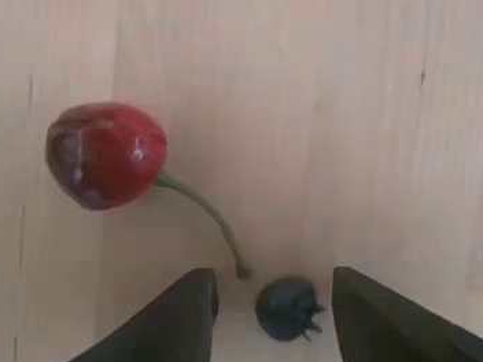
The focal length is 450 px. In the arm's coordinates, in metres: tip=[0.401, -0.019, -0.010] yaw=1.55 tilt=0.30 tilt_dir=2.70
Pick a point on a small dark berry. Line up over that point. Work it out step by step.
Small dark berry: pixel (288, 309)
Spot straight below the gripper: (265, 296)
Gap right in the image ≈ 0.005 m
Gap up in the image ≈ -0.003 m
Image right, in the arm's axes = (cos(yaw), sin(yaw)) = (cos(1.55), sin(1.55)) = (0.021, 1.000)
Image up, in the arm's axes = (-sin(yaw), cos(yaw)) = (-1.000, 0.021)
Move = gap right * image right + gap up * image up = 0.005 * (0.021, 1.000) + (-0.003) * (-1.000, 0.021) = (0.003, 0.005) m
Goal = tip + move = (0.401, -0.019) + (0.003, 0.005) = (0.404, -0.014) m
Distance to move = sqrt(0.003^2 + 0.005^2) = 0.006 m
Lined up already (within 0.02 m)? 0.006 < 0.02, so yes
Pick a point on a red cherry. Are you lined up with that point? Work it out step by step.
Red cherry: pixel (107, 154)
Spot straight below the gripper: (265, 296)
Gap right in the image ≈ -0.035 m
Gap up in the image ≈ 0.032 m
Image right, in the arm's axes = (cos(yaw), sin(yaw)) = (cos(1.55), sin(1.55)) = (0.021, 1.000)
Image up, in the arm's axes = (-sin(yaw), cos(yaw)) = (-1.000, 0.021)
Move = gap right * image right + gap up * image up = -0.035 * (0.021, 1.000) + 0.032 * (-1.000, 0.021) = (-0.033, -0.034) m
Goal = tip + move = (0.401, -0.019) + (-0.033, -0.034) = (0.368, -0.053) m
Distance to move = sqrt((-0.033)^2 + (-0.034)^2) = 0.047 m
Lined up (within 0.02 m)? 0.047 >= 0.02, so no
